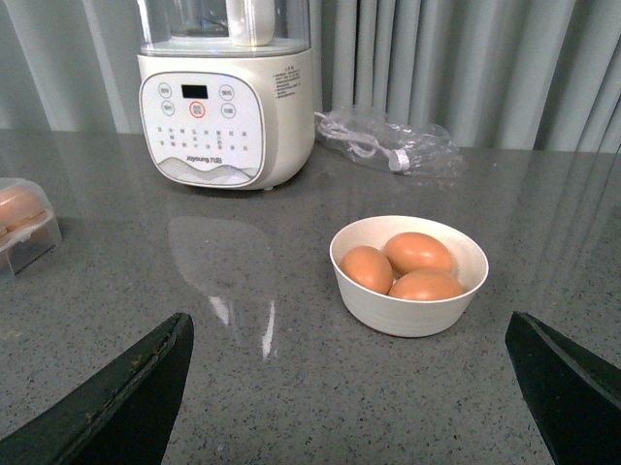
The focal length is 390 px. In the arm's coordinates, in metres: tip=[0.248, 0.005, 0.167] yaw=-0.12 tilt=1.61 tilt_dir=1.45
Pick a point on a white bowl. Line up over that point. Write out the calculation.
White bowl: pixel (398, 317)
Going straight down, the gripper lands: below the picture
Offset right in the picture ≈ 0.049 m
Offset up in the picture ≈ 0.129 m
Picture right, in the arm's axes = (cos(yaw), sin(yaw)) = (cos(-0.12), sin(-0.12)) = (0.993, -0.120)
Picture up, in the arm's axes = (-sin(yaw), cos(yaw)) = (0.120, 0.993)
Move = offset right × picture right + offset up × picture up = 0.049 × (0.993, -0.120) + 0.129 × (0.120, 0.993) = (0.064, 0.122) m
Goal = tip + move = (0.248, 0.005) + (0.064, 0.122) = (0.312, 0.127) m
Distance to move = √(0.064² + 0.122²) = 0.138 m
Lined up already (within 0.02 m)? 0.138 ≥ 0.02, so no
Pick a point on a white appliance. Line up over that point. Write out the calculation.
White appliance: pixel (227, 113)
Going straight down, the gripper lands: below the picture
Offset right in the picture ≈ -0.100 m
Offset up in the picture ≈ 0.358 m
Picture right, in the arm's axes = (cos(yaw), sin(yaw)) = (cos(-0.12), sin(-0.12)) = (0.993, -0.120)
Picture up, in the arm's axes = (-sin(yaw), cos(yaw)) = (0.120, 0.993)
Move = offset right × picture right + offset up × picture up = -0.100 × (0.993, -0.120) + 0.358 × (0.120, 0.993) = (-0.056, 0.367) m
Goal = tip + move = (0.248, 0.005) + (-0.056, 0.367) = (0.192, 0.372) m
Distance to move = √((-0.056)² + 0.367²) = 0.371 m
Lined up already (within 0.02 m)? 0.371 ≥ 0.02, so no
